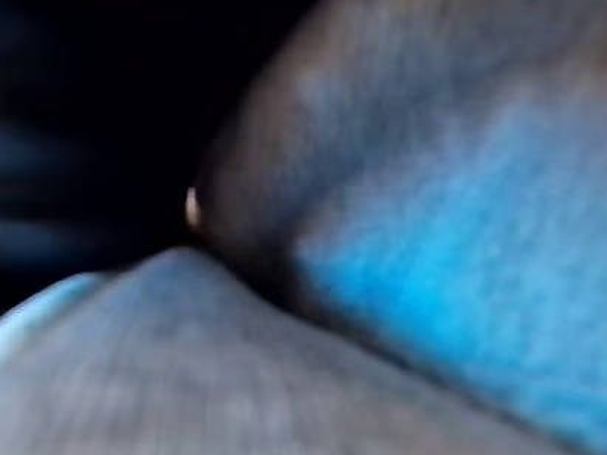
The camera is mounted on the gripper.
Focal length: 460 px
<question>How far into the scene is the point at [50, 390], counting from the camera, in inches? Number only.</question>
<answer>3.3</answer>
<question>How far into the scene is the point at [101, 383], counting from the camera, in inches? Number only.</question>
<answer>3.4</answer>
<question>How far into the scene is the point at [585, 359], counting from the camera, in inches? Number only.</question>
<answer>3.0</answer>
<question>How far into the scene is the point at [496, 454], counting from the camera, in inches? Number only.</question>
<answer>2.8</answer>
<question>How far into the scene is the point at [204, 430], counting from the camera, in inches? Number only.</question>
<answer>3.0</answer>
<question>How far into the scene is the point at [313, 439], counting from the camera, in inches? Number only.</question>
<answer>2.9</answer>
